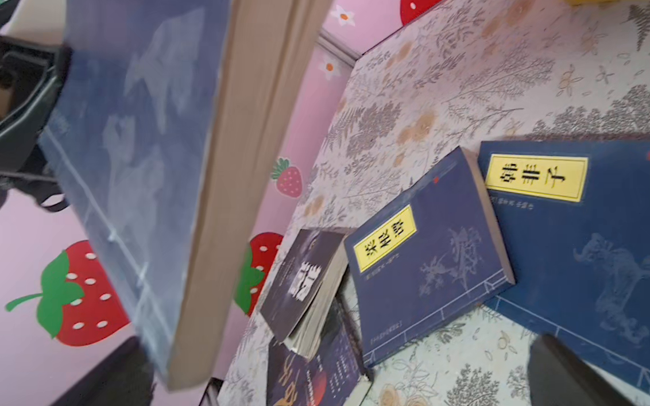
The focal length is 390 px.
<question>please estimate depth for the point at (327, 70)
(Unit: millimeters) Use a full sentence.</question>
<answer>Measured from the camera, the point at (327, 70) is 915 mm away.</answer>
<question>please estimate depth for the point at (83, 207)
(Unit: millimeters) Use a full sentence.</question>
<answer>Measured from the camera, the point at (83, 207) is 121 mm away.</answer>
<question>please estimate depth for the point at (560, 375)
(Unit: millimeters) Use a full sentence.</question>
<answer>Measured from the camera, the point at (560, 375) is 86 mm away.</answer>
<question>please estimate depth for the point at (637, 160)
(Unit: millimeters) Use a full sentence.</question>
<answer>Measured from the camera, the point at (637, 160) is 232 mm away.</answer>
<question>please estimate depth for the point at (393, 111)
(Unit: millimeters) Use a full sentence.</question>
<answer>Measured from the camera, the point at (393, 111) is 608 mm away.</answer>
<question>please estimate depth for the point at (322, 99)
(Unit: millimeters) Use a full sentence.</question>
<answer>Measured from the camera, the point at (322, 99) is 910 mm away.</answer>
<question>Depth reading at the point at (538, 63)? (Unit: millimeters) Use a full sentence.</question>
<answer>The photo places the point at (538, 63) at a depth of 360 mm.</answer>
